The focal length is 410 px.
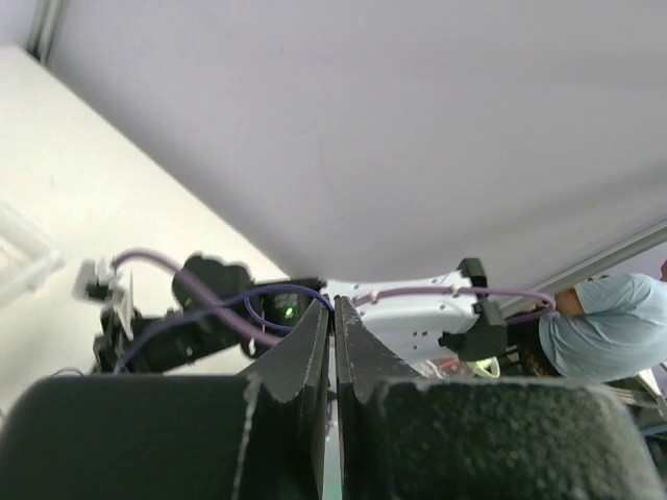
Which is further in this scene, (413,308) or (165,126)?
(165,126)

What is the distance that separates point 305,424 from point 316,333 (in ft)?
0.185

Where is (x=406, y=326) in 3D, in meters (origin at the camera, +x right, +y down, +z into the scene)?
(0.081, 0.080, 0.469)

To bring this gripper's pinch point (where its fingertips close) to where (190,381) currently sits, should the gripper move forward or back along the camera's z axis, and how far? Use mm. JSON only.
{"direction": "back", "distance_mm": 115}

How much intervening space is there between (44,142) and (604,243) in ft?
3.244

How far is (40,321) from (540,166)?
78.4 cm

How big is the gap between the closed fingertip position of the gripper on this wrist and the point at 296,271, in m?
0.808

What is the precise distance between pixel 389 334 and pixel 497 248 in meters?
0.413

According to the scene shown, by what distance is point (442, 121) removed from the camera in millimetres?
677

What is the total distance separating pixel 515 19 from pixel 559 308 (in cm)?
150.9

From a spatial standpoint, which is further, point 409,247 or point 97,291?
point 409,247

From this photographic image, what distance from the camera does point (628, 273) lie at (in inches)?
63.40

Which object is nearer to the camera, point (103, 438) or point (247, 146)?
point (103, 438)

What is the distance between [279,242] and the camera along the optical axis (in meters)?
0.921

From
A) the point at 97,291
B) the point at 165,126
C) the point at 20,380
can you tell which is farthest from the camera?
the point at 165,126

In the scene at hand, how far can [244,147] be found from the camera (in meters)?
0.811

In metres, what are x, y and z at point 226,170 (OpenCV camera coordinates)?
(-0.228, -0.180, 0.851)

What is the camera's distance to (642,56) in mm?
552

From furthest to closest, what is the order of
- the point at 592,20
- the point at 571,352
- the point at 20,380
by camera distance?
the point at 571,352 → the point at 592,20 → the point at 20,380

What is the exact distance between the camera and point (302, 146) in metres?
0.779

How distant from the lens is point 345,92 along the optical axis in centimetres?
69.6

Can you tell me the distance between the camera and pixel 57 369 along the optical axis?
0.527 meters

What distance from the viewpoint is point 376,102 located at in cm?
68.9

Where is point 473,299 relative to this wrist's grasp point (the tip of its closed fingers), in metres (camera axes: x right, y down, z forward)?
(0.163, 0.033, 0.328)

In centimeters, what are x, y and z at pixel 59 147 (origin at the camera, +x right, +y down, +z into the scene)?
(-47.7, -18.9, 69.8)

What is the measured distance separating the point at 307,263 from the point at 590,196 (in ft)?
1.861

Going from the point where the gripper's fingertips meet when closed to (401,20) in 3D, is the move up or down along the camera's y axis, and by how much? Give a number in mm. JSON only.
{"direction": "up", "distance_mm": 371}
